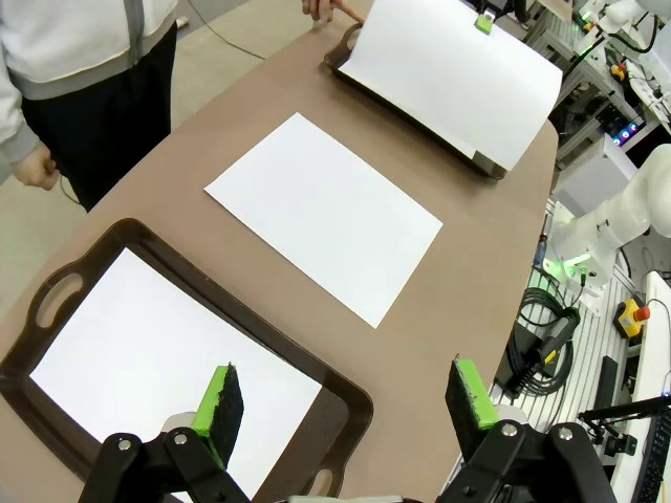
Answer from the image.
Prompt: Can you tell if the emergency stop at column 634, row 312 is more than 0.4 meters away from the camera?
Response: Yep

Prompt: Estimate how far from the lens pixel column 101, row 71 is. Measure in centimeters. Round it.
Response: 46 centimeters

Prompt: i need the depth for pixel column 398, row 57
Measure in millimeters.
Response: 529 millimeters

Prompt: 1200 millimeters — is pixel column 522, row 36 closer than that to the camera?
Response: Nope

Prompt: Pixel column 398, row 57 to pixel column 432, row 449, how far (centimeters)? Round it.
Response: 57 centimeters

